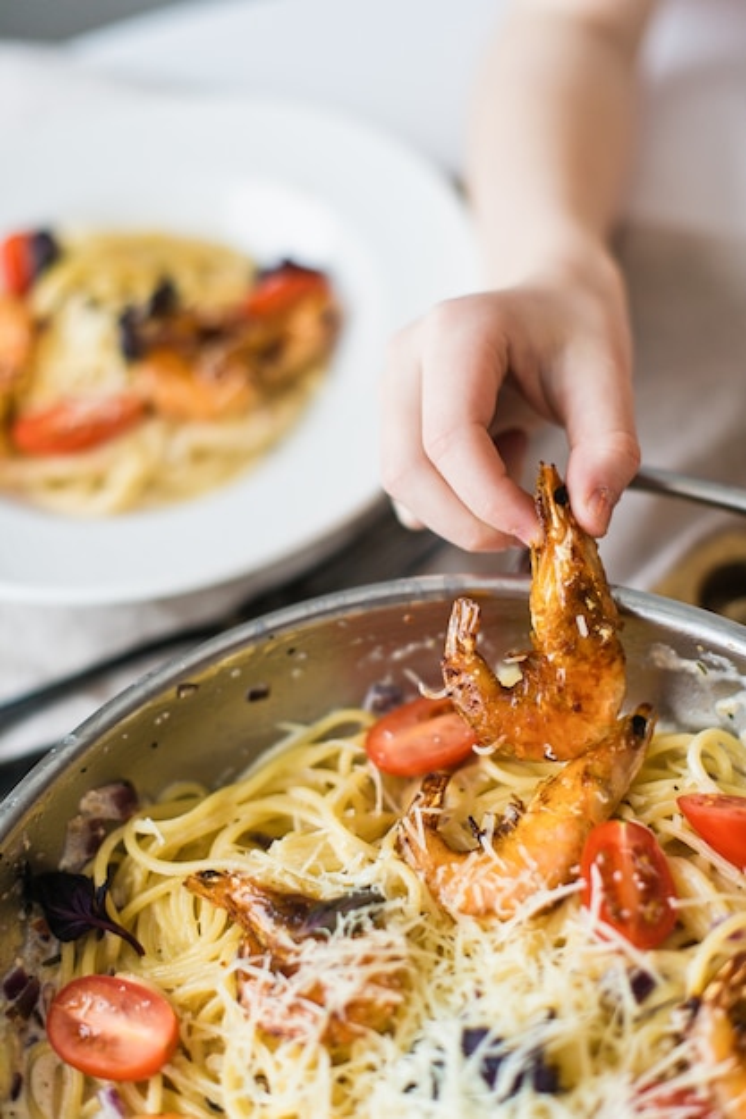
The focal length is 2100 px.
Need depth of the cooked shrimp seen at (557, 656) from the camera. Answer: 481 mm
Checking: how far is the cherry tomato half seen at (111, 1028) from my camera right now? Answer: 477 mm
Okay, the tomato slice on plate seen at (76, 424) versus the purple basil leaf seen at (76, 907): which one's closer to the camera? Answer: The purple basil leaf
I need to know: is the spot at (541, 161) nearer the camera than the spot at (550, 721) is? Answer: No
